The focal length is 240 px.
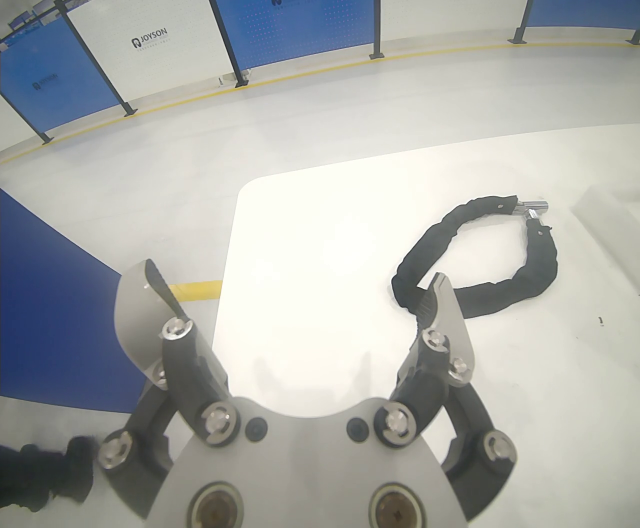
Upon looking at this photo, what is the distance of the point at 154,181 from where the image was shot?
181.0 cm

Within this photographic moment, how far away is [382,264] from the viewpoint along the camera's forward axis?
13.60 inches

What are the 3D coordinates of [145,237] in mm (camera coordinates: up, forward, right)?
(169, 1474, -1038)

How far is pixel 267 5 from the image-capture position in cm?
200.8

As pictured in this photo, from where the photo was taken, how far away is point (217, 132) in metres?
2.064

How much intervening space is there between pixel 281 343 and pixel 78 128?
4344 millimetres

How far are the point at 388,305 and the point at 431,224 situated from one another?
0.511 ft

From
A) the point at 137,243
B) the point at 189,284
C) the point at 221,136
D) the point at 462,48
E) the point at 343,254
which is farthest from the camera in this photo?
the point at 462,48

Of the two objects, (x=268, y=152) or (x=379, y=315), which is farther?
(x=268, y=152)

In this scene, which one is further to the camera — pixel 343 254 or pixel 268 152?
pixel 268 152

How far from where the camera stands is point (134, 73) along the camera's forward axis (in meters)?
2.424

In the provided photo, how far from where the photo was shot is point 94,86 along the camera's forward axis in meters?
2.479

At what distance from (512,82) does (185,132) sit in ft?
9.338

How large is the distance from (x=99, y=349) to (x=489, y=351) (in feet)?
3.322

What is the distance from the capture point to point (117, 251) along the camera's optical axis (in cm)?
144.8

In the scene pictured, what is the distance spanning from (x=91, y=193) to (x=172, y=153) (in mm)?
751

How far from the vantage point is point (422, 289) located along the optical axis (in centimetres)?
30.5

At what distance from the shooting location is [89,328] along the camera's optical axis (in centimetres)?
69.8

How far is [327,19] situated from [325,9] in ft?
0.272

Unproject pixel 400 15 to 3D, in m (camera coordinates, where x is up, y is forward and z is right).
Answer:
(2.359, 2.090, 0.849)

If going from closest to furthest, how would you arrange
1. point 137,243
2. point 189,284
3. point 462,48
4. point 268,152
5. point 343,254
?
point 343,254 < point 189,284 < point 137,243 < point 268,152 < point 462,48

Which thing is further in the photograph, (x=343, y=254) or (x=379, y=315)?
(x=343, y=254)

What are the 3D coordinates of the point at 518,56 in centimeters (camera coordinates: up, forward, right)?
(198.2, 203.4, 199.0)
